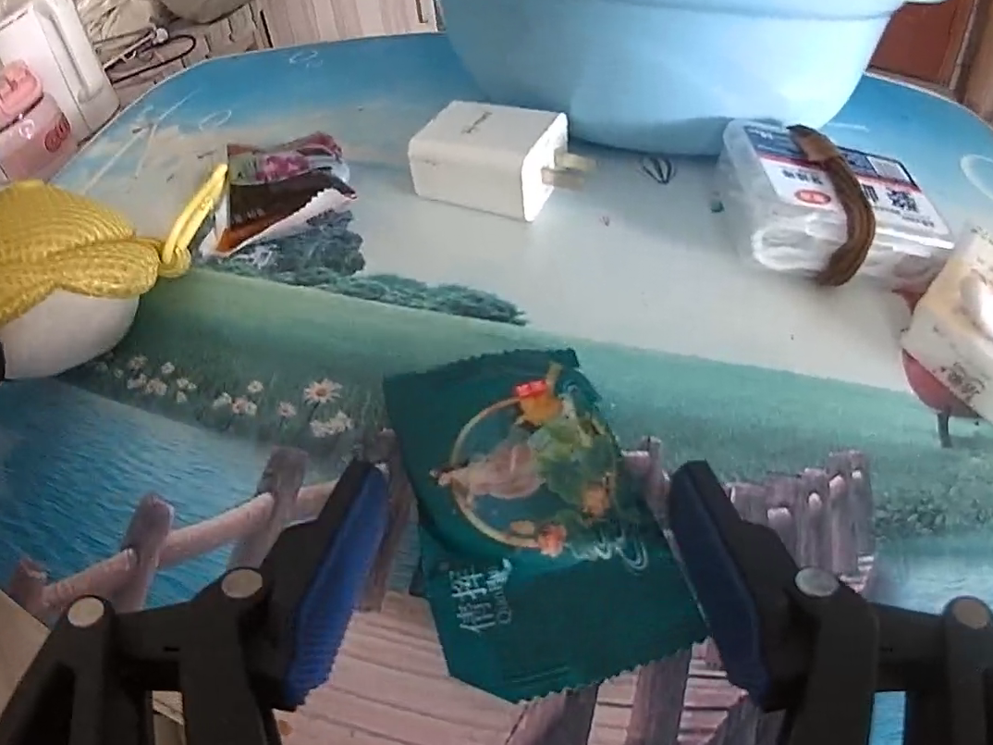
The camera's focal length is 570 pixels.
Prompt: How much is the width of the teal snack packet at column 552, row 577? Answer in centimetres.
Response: 5.0 cm

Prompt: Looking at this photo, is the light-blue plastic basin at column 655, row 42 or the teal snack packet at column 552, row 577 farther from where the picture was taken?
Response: the light-blue plastic basin

